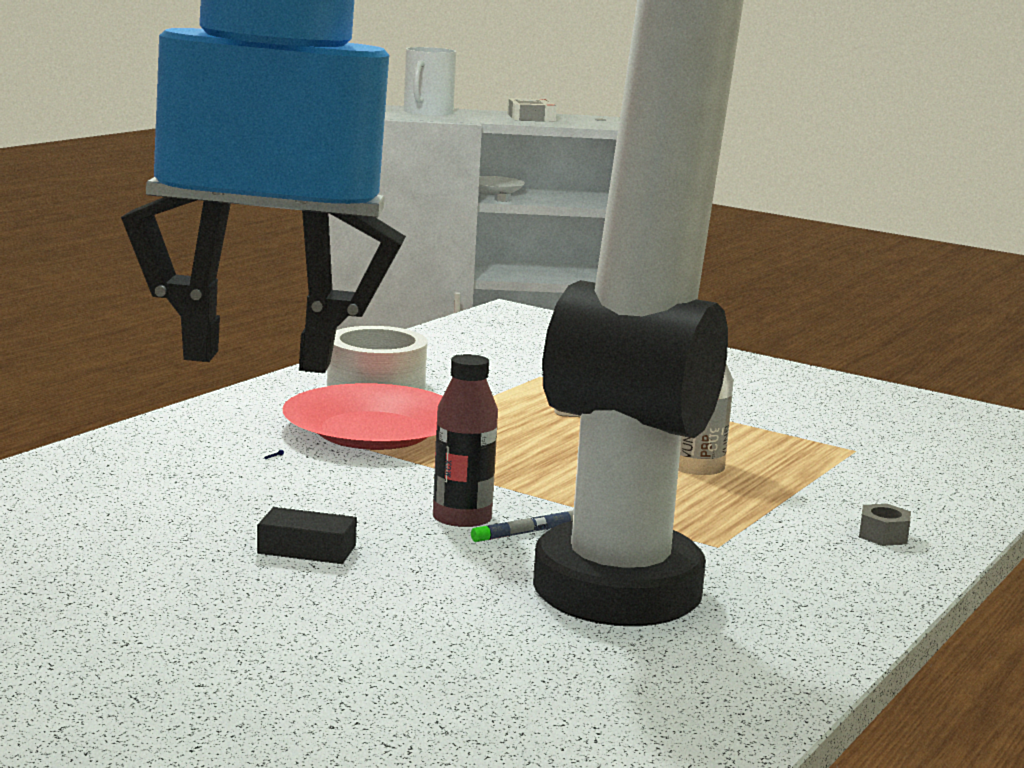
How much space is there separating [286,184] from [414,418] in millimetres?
881

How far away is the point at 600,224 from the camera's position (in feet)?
10.196

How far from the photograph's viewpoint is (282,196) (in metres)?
0.661

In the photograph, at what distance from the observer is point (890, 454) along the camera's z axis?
1525 mm

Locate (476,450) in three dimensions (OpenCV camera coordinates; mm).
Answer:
(-28, 52, 1277)

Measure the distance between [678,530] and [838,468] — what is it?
0.235m

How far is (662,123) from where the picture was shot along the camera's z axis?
108.7 cm

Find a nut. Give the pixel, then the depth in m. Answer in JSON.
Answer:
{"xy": [885, 524], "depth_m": 1.301}

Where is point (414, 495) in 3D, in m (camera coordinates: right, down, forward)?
(-0.081, 0.092, 1.355)

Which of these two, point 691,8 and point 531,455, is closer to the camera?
point 691,8

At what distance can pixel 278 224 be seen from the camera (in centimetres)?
542.1

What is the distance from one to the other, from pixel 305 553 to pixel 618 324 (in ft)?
0.988

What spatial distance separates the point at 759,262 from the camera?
5282 millimetres

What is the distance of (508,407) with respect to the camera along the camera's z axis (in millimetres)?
1595

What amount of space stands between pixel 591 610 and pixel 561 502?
0.232m

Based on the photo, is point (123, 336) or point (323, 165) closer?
point (323, 165)

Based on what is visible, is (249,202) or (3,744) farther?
(3,744)

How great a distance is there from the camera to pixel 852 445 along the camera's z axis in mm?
1544
